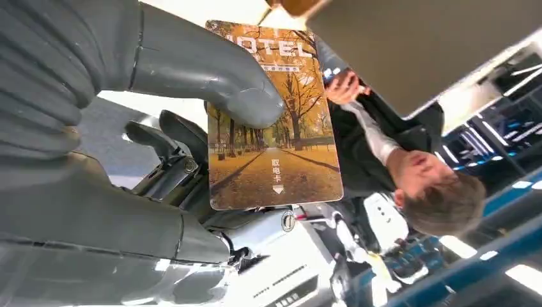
Depth comparison between pixel (482, 62) and pixel (328, 40): which is farther?

pixel (328, 40)

Depth estimate for pixel (508, 26), please. Answer in inches.

11.5

Let me check the distance from pixel (356, 252) to pixel (482, 62). Answer in inches.

72.8

What's the range from the camera to pixel (344, 55), in inches?

15.0

Where along the depth axis is pixel (356, 252), counting from the camera, in inches?

75.9

Which is closer to the camera if you compare pixel (340, 39) and pixel (410, 272)?

pixel (340, 39)

